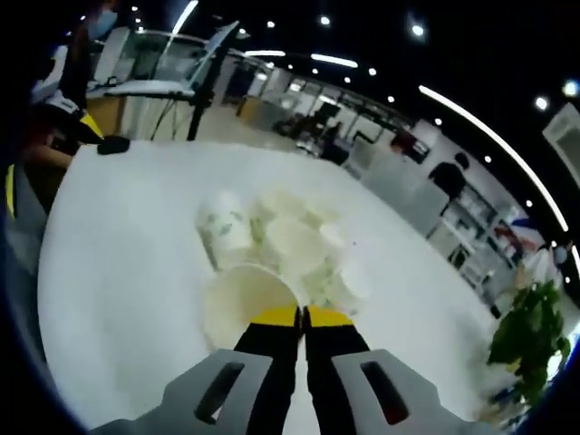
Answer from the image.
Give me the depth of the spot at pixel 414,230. 0.85 meters
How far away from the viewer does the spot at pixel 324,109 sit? 4.17 meters
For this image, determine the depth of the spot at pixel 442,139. 3.49 meters
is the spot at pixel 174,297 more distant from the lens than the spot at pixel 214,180 no
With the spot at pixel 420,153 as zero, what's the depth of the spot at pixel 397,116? 1.92 meters
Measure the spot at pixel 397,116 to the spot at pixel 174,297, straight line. 5.83 meters
